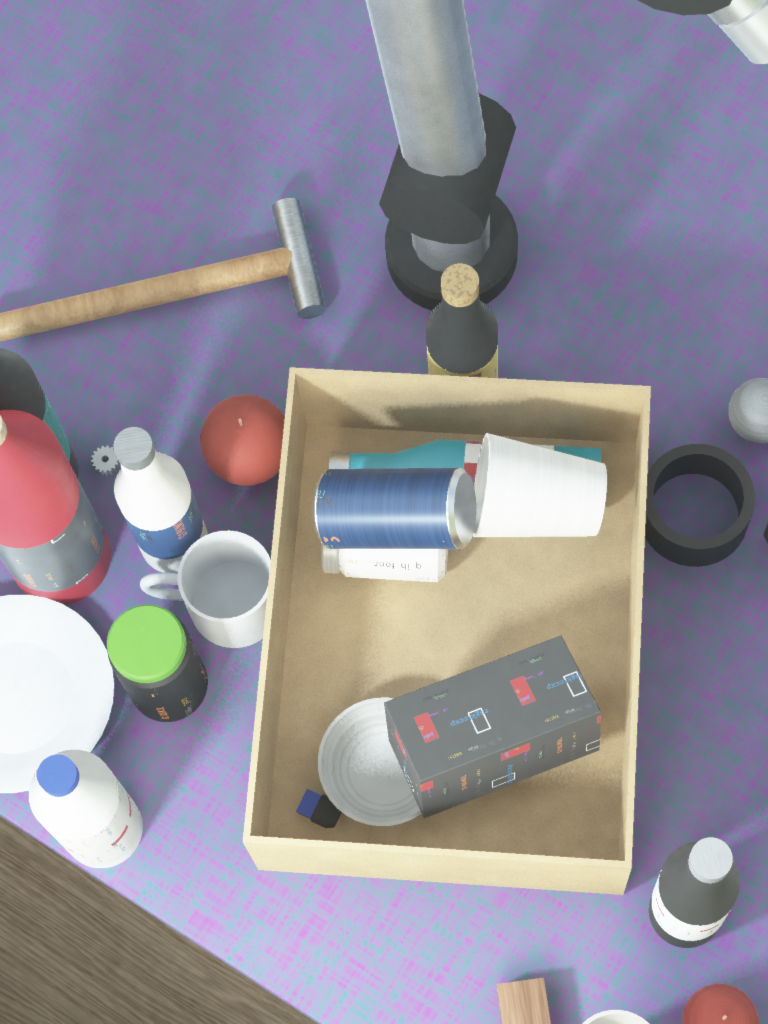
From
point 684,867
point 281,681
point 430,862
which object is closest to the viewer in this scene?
point 684,867

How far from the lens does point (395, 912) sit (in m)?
1.801

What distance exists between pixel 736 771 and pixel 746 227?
50.2 cm

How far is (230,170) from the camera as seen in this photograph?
2.037 m

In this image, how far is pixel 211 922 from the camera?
180.6 cm

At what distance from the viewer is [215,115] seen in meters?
2.057

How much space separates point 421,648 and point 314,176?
46.5cm

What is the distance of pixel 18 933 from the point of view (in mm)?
2537

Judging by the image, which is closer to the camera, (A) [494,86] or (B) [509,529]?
(B) [509,529]

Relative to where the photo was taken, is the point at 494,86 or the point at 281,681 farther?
the point at 494,86

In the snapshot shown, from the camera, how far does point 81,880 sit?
2.554 metres

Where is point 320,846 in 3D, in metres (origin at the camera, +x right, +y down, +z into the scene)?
(-0.049, 0.259, 1.701)

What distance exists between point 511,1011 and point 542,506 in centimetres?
40.3

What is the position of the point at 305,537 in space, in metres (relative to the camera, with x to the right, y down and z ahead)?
(-0.068, 0.022, 1.910)

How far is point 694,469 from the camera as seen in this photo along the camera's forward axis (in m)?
1.905

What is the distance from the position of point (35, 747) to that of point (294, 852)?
267 mm

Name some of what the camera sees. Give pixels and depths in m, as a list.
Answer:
- bottle [85,808]: 1.676 m
- mug [220,587]: 1.898 m

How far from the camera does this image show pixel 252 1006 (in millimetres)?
2496
